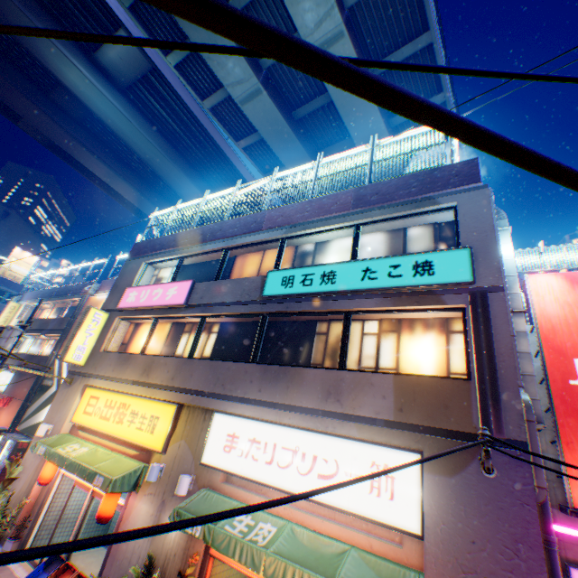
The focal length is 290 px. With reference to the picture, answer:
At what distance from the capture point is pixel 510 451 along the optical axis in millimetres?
4883

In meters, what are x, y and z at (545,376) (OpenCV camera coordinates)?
(5.64, 1.92, 6.36)

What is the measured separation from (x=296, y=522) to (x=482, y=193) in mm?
8865

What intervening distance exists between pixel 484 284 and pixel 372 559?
5733mm

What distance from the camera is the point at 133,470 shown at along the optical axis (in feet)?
27.1

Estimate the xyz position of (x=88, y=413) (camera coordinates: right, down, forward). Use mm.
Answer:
(-7730, 4777, 11117)

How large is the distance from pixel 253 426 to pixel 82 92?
87.6 feet

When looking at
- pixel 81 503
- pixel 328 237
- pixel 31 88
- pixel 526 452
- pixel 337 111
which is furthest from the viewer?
pixel 31 88

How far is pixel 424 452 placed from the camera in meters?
5.43

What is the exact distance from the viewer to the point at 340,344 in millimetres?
7430

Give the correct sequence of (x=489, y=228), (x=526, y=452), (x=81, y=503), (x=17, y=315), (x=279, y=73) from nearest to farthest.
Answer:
(x=526, y=452) < (x=489, y=228) < (x=81, y=503) < (x=279, y=73) < (x=17, y=315)

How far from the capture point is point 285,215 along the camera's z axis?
10.8 meters

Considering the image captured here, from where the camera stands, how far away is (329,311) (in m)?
8.06

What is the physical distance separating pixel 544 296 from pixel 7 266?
53.8 m

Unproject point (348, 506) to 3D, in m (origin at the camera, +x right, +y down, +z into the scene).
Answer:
(1.17, 4.29, 5.71)

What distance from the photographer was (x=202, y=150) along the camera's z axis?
25875 mm

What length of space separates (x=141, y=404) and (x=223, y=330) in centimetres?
370

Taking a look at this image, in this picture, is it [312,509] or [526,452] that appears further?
[312,509]

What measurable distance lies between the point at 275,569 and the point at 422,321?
586cm

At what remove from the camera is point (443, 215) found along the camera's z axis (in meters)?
8.12

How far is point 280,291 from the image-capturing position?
9.04m

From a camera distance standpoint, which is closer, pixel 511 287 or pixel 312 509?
pixel 312 509

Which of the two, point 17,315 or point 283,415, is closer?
point 283,415
